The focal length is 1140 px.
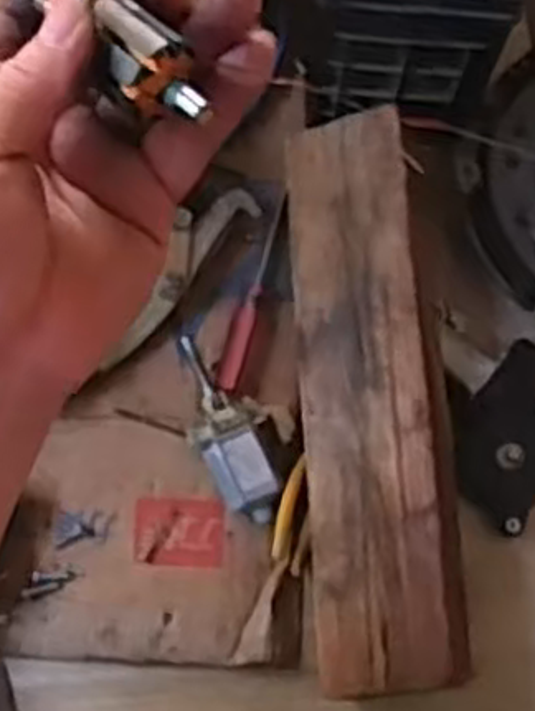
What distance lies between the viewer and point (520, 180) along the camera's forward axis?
829mm

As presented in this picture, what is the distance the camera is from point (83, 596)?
2.565ft

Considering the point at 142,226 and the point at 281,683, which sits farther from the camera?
the point at 281,683

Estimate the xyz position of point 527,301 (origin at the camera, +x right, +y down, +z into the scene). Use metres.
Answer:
(0.186, -0.039, 0.827)

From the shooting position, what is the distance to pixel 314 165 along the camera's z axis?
0.82 m

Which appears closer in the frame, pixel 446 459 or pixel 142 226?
pixel 142 226

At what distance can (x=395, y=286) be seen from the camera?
77.9 cm

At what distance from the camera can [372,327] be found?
77.5 cm

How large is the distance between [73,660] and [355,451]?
238mm

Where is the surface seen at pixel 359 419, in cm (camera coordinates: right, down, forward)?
(6.1, 4.3, 76.3)

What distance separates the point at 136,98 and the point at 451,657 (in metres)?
0.49

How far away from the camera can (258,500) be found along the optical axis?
769 millimetres

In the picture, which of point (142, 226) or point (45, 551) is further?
point (45, 551)

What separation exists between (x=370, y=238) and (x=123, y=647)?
0.33 meters

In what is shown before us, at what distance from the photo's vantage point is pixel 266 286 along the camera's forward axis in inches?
33.12

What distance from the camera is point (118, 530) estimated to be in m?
0.80

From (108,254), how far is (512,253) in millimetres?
545

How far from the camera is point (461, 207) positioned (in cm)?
84.2

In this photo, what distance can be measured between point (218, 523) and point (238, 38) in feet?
1.68

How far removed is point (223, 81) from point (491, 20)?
1.376 ft

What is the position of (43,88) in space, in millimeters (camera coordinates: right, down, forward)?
(-61, -73, 306)
